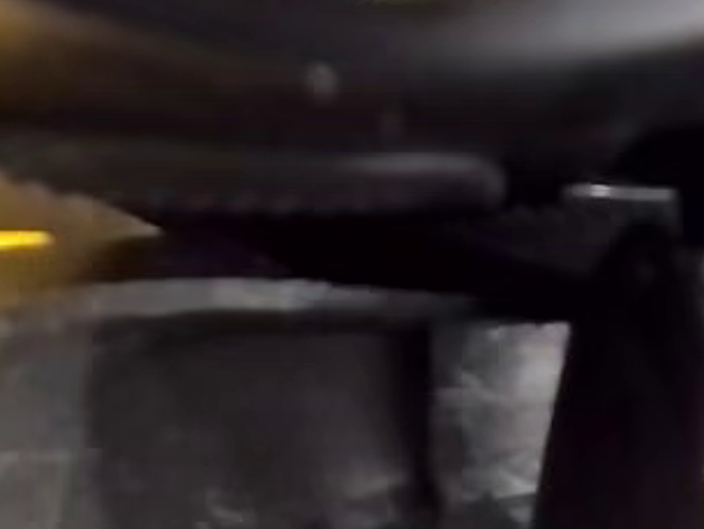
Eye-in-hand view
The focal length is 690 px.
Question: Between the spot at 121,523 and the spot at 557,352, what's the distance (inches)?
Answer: 3 inches

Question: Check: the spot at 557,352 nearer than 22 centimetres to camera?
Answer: Yep

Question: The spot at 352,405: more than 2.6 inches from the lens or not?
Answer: Yep

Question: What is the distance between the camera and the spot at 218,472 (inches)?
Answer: 4 inches

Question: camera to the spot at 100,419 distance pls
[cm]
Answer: 11 centimetres

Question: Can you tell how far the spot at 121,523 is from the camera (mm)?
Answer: 112 millimetres

